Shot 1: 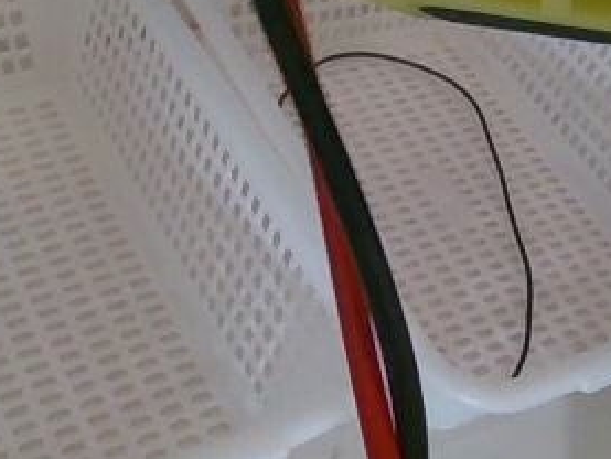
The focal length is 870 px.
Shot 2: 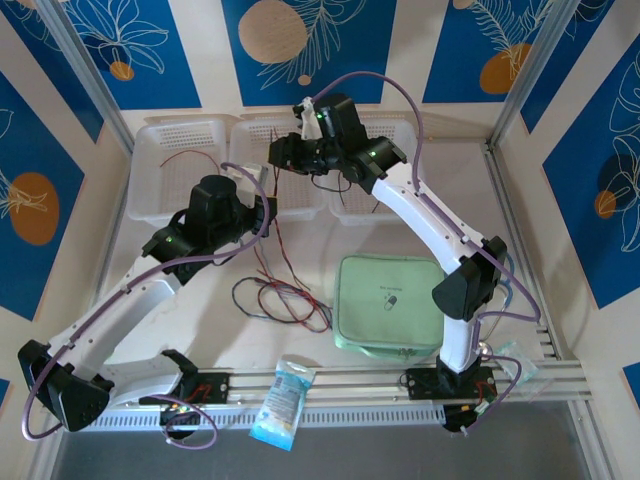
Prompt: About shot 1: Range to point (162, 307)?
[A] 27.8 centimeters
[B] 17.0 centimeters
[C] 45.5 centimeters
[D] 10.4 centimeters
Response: C

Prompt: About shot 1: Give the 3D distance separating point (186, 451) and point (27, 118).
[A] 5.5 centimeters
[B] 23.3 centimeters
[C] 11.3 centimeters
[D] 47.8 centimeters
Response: B

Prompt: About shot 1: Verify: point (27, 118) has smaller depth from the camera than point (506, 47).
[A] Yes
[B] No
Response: A

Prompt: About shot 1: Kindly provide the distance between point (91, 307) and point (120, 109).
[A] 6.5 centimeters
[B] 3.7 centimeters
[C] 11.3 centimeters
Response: C

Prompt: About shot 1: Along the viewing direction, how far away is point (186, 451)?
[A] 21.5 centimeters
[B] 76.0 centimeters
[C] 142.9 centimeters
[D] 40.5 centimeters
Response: D

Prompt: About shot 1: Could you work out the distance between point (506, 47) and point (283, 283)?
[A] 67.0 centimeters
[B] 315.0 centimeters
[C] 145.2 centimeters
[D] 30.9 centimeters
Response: D

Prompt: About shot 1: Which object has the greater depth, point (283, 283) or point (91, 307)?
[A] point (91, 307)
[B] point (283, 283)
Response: A

